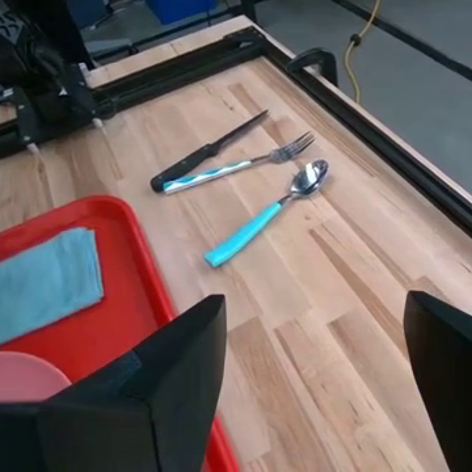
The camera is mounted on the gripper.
Prompt: To close up the packing gap between the gripper and the teal handle, which direction should the teal handle be pushed, as seen from the camera, right or left? Return JSON.
Response: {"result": "right"}

Prompt: Which way, right or left, should a helper shove the teal handle, as seen by the camera, so the gap between it and the gripper grows? Return JSON.
Response: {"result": "left"}

